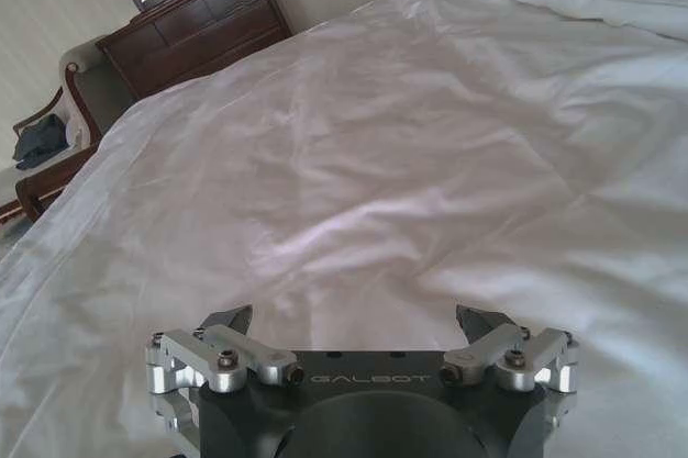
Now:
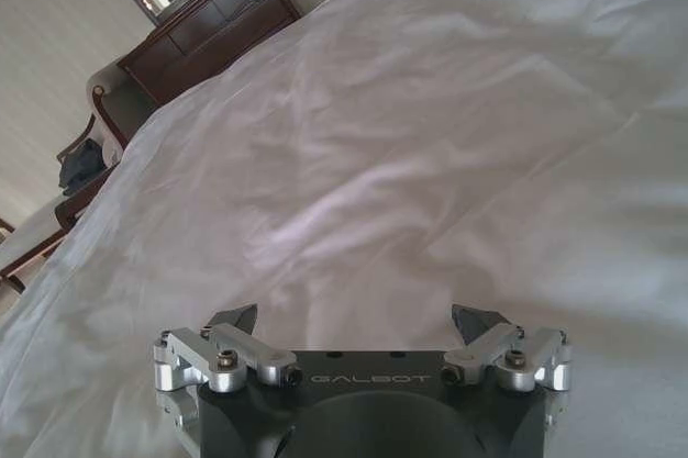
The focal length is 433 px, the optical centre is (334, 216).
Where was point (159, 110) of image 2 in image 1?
[142, 101]
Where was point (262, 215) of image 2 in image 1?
[264, 228]
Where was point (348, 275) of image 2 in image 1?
[348, 291]
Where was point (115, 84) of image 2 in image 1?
[91, 63]
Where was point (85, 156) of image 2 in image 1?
[46, 131]
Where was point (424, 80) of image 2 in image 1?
[417, 130]
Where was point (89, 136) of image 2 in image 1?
[53, 112]
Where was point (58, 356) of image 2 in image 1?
[55, 335]
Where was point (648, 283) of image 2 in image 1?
[577, 323]
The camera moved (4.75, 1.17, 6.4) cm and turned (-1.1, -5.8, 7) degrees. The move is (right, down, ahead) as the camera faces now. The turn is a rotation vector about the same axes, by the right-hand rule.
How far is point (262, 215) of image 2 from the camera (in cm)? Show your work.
Match in image 1: (264, 228)
Lens distortion: small
Corrected for the turn = (264, 228) rotated by (1.1, 5.8, -7) degrees = (310, 225)
Disparity in x = 310 - 262 = 48 px
Pixels from centre = 310 - 334 = -24 px
Depth = (focal length · move right - pixels from centre · move ahead) / disparity = (433 · 4.75 - (-24) · 6.4) / 48 = (2056.75 - (-153.6)) / 48 = 2210.35 / 48 = 46.0 cm
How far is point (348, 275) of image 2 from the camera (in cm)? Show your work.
Match in image 1: (348, 291)
Lens distortion: small
Corrected for the turn = (348, 291) rotated by (1.1, 5.8, -7) degrees = (401, 278)
Disparity in x = 401 - 348 = 53 px
Pixels from centre = 401 - 334 = 67 px
Depth = (focal length · move right - pixels from centre · move ahead) / disparity = (433 · 4.75 - 67 · 6.4) / 53 = (2056.75 - 428.8) / 53 = 1627.95 / 53 = 30.7 cm
